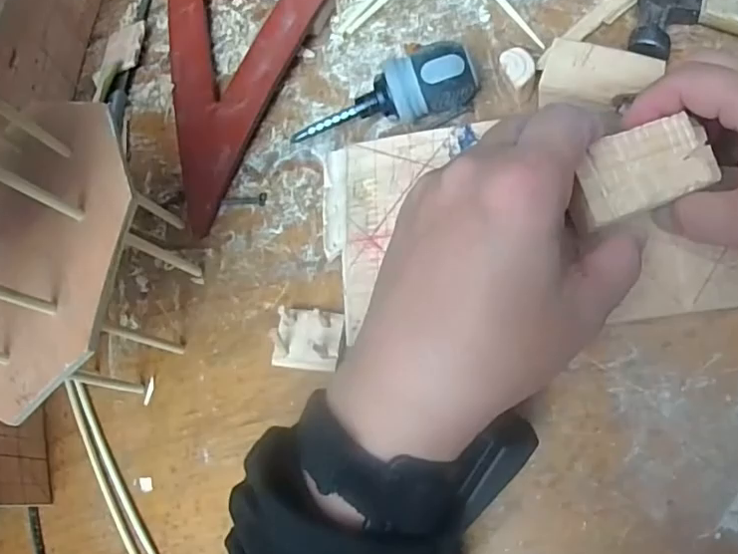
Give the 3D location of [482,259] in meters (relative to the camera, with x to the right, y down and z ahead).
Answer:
(0.036, -0.006, 0.195)

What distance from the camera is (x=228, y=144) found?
359 mm

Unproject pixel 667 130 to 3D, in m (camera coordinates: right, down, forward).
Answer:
(0.125, -0.066, 0.237)

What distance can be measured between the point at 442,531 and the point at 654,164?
0.570 feet

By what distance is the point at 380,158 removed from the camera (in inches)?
12.77

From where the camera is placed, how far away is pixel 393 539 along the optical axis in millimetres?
206

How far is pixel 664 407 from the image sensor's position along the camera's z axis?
0.257 metres

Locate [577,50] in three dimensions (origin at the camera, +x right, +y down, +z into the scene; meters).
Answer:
(0.098, -0.117, 0.284)

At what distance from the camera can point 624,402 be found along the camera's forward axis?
0.864 feet

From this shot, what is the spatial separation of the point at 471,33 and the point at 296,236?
0.515 ft

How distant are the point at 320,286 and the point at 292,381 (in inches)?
2.02

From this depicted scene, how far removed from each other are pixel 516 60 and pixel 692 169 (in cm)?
12.3

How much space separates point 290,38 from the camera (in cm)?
36.2

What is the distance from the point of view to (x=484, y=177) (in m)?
0.201

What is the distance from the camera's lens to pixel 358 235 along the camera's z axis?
1.041ft

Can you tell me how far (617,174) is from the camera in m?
0.239
